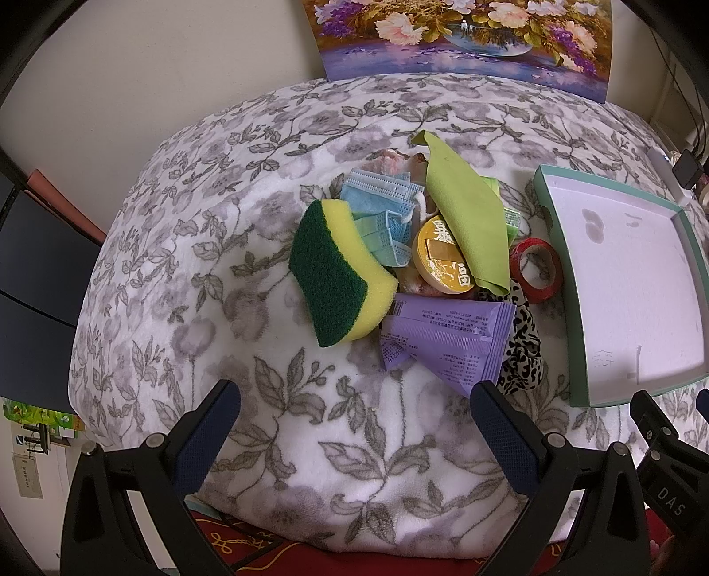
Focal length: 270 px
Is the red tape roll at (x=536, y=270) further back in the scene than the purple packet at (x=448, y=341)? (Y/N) Y
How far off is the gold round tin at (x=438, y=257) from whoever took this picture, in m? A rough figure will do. 0.15 meters
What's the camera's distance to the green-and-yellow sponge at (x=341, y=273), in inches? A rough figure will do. 7 inches
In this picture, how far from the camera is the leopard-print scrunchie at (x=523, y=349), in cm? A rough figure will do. 15 centimeters
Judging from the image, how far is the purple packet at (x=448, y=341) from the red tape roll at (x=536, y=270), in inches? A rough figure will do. 5 inches
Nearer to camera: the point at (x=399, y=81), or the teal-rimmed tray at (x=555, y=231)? the teal-rimmed tray at (x=555, y=231)
